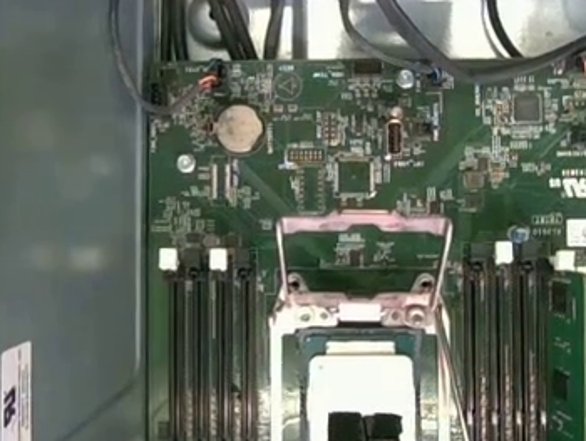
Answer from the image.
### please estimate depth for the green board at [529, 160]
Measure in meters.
The depth is 0.277 m.

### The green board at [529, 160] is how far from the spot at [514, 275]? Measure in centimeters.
About 4.9 cm apart.

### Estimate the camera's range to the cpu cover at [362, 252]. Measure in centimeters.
Around 28.3 cm.

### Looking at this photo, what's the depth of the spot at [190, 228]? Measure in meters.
It's about 0.288 m away.

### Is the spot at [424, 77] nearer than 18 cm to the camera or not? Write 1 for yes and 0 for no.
0

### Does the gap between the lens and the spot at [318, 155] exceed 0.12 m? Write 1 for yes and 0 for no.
1

